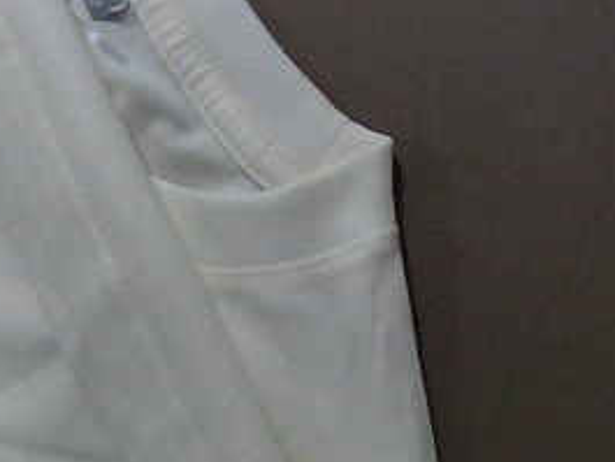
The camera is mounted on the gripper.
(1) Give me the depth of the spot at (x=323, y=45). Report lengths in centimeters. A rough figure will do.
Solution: 28 centimeters.
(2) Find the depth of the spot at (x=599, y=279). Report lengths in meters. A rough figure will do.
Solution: 0.25 meters.
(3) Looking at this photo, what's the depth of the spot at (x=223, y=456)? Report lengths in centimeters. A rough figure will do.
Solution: 28 centimeters.
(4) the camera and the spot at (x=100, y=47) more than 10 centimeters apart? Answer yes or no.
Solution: Yes.
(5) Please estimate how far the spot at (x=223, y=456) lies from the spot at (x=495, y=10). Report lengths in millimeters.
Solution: 133 millimeters.
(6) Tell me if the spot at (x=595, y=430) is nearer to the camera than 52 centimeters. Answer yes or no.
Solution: Yes.
